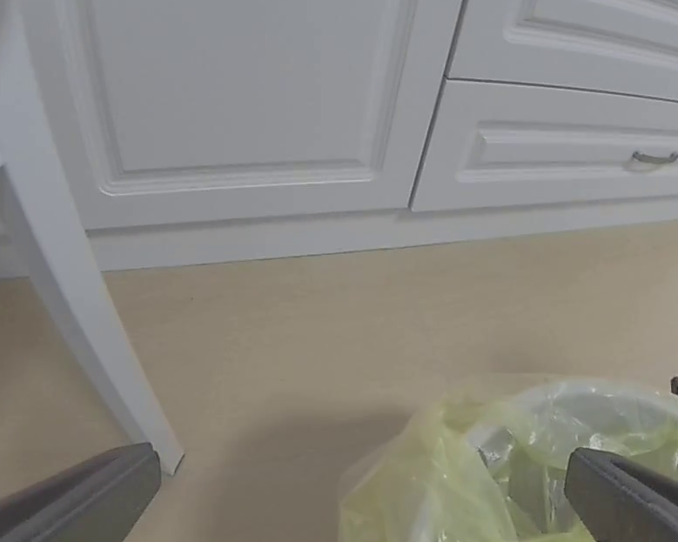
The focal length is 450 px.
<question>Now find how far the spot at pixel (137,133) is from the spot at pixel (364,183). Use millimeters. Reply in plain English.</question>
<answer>Approximately 252 mm.</answer>
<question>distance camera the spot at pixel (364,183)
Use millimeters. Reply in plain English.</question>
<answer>Maybe 516 mm.</answer>
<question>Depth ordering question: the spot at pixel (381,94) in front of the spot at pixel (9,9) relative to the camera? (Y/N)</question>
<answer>N</answer>
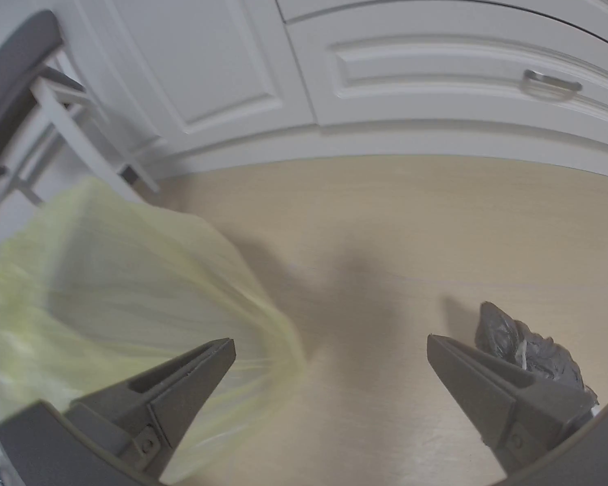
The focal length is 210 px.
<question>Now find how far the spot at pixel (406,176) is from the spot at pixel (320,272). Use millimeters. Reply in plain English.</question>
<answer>Approximately 223 mm.</answer>
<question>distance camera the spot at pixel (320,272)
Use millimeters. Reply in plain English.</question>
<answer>Maybe 289 mm.</answer>
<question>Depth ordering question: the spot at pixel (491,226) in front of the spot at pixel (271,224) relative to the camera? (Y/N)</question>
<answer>Y</answer>
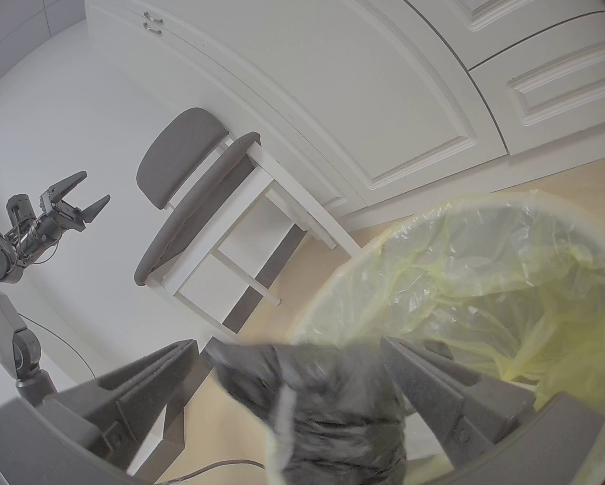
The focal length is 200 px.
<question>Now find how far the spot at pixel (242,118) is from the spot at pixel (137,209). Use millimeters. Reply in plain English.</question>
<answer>Approximately 633 mm.</answer>
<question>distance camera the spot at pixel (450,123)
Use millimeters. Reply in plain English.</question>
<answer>Maybe 302 mm.</answer>
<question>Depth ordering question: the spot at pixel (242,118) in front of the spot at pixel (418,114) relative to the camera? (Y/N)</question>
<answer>N</answer>
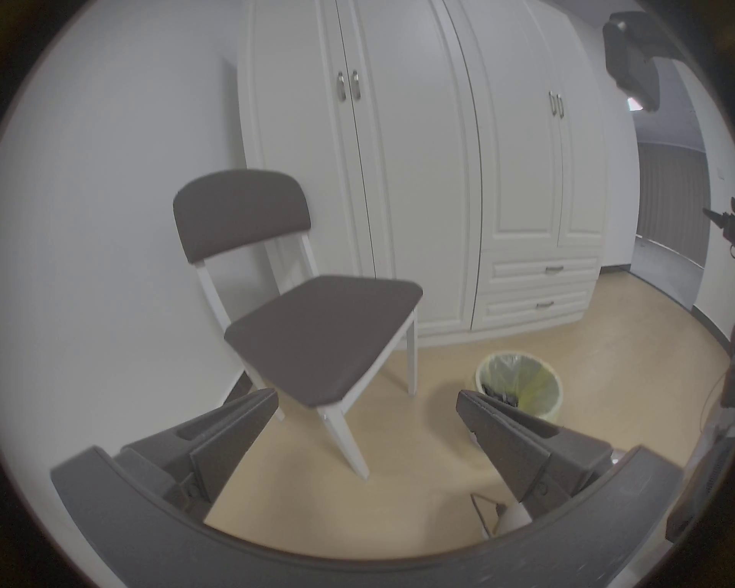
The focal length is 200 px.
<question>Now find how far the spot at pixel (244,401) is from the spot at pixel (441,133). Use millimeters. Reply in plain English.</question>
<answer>Approximately 762 mm.</answer>
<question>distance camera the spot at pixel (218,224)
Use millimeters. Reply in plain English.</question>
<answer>Maybe 376 mm.</answer>
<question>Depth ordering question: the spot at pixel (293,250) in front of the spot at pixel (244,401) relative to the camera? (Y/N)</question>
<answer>N</answer>
